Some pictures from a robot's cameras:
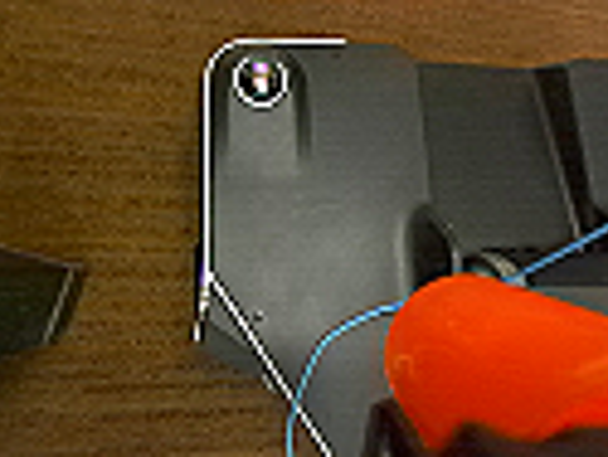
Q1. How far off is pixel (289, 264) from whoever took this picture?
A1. 416 mm

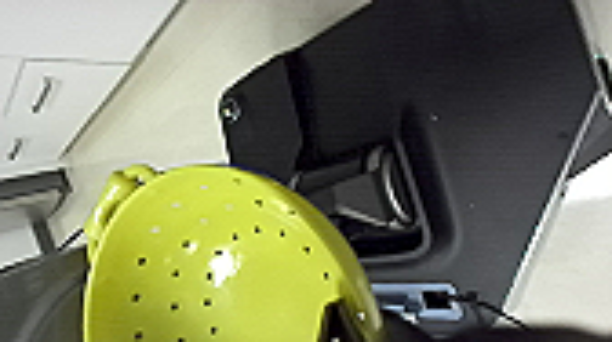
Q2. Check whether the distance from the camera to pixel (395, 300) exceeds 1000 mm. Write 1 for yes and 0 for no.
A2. 0

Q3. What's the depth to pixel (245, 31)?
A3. 1016 mm

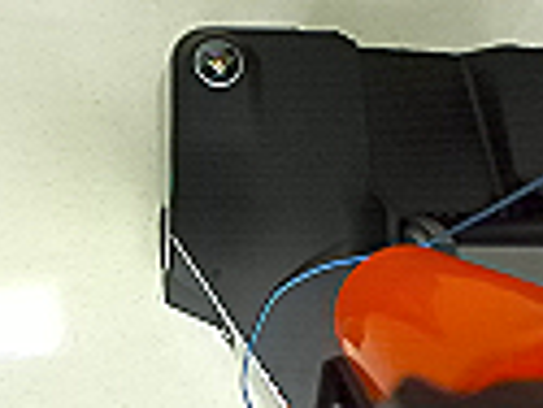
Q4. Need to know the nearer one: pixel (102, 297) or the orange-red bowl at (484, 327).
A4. the orange-red bowl at (484, 327)

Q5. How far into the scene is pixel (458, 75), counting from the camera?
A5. 545 mm

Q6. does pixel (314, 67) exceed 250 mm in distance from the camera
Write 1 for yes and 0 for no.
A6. 1

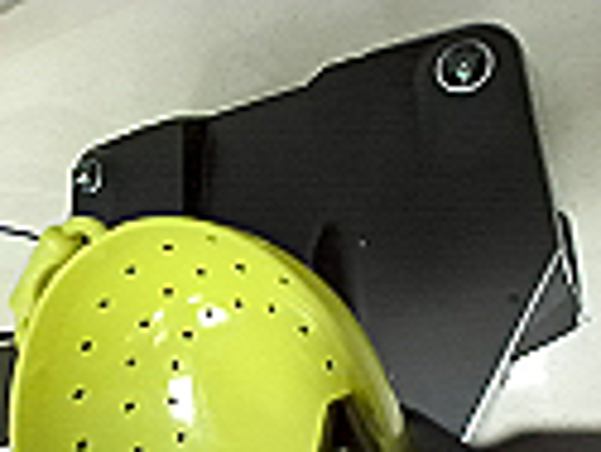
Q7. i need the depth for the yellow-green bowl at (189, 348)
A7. 159 mm

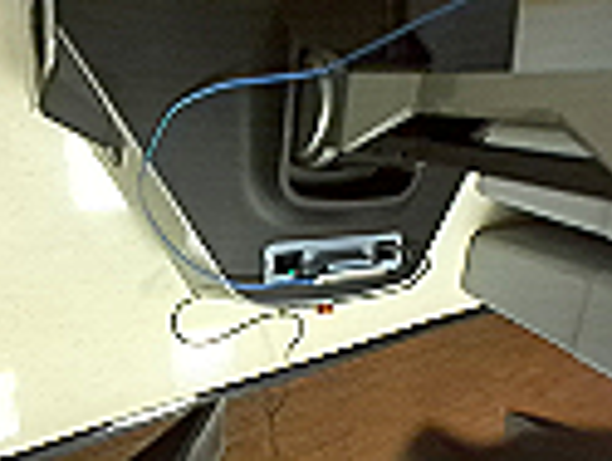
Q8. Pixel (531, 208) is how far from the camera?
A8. 1112 mm

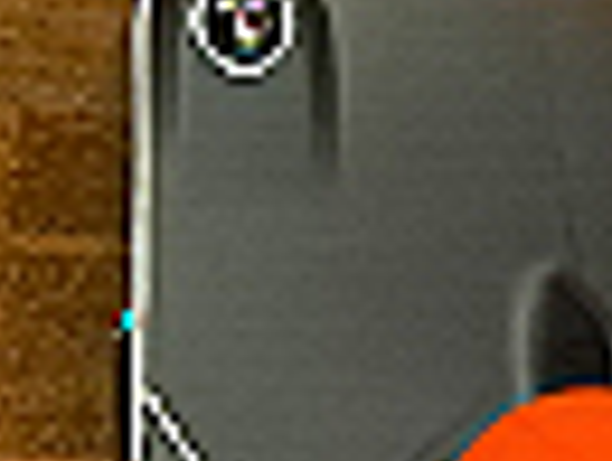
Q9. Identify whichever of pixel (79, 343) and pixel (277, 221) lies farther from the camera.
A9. pixel (79, 343)

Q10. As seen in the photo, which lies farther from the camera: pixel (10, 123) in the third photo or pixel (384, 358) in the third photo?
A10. pixel (10, 123) in the third photo

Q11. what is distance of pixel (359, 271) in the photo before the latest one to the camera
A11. 568 mm

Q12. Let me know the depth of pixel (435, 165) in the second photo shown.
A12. 454 mm

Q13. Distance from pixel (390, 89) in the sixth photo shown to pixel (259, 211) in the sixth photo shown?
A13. 102 mm

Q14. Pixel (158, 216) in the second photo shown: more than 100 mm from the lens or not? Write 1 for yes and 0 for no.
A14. 1

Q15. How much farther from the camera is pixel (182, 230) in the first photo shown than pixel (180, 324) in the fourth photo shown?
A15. 516 mm

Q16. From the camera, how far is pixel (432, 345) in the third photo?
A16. 124 mm

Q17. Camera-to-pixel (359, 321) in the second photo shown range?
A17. 139 mm

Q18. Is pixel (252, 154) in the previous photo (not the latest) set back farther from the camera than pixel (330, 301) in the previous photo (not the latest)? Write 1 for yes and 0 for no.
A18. 0

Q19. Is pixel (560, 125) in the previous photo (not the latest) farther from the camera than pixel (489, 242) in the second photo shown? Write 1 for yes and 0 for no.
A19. 0

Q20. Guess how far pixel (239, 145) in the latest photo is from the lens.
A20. 447 mm

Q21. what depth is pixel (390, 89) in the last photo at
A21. 469 mm

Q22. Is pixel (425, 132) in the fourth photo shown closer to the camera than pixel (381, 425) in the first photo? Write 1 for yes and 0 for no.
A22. 0

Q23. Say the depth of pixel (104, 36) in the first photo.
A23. 659 mm

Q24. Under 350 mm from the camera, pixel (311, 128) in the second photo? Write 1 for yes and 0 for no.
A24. 0

